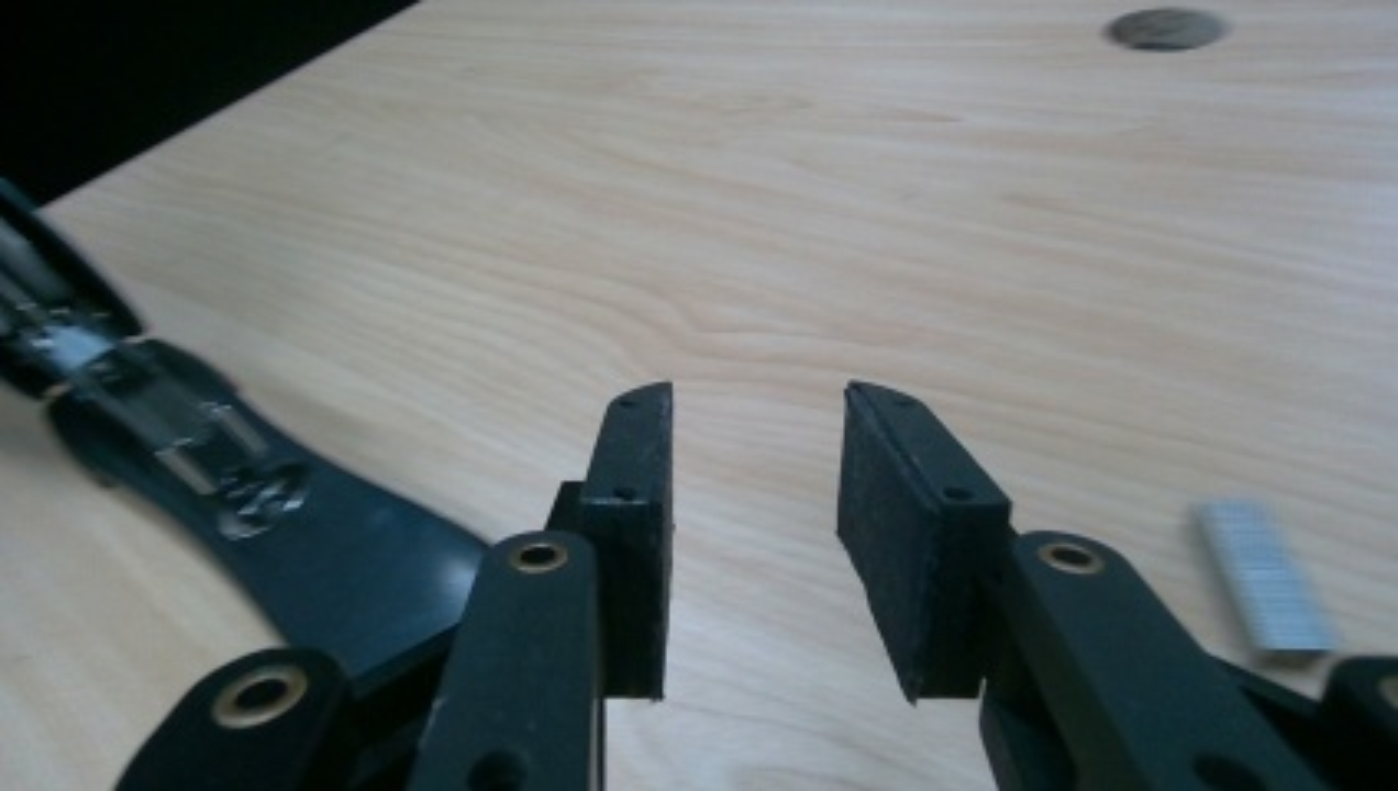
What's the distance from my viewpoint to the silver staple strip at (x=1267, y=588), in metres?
Depth: 0.147 m.
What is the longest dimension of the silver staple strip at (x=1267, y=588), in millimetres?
Estimated 34 mm.
